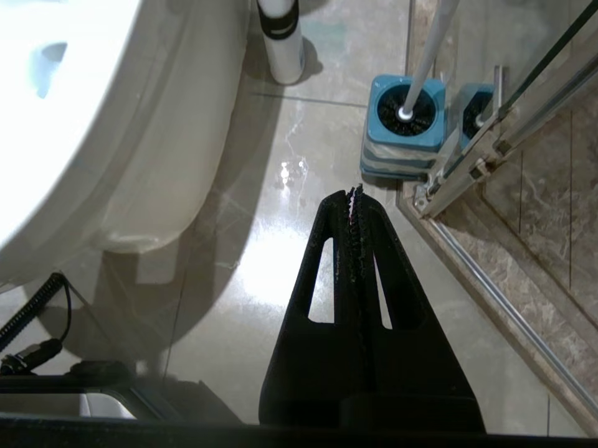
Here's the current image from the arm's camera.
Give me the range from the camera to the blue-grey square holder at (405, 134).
52.0cm
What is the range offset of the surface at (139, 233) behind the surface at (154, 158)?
8.3cm
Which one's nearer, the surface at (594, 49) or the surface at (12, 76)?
the surface at (594, 49)
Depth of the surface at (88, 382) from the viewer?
41.4cm
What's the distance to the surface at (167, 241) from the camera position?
66.1cm
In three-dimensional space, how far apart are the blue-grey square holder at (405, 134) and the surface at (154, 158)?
31.9cm
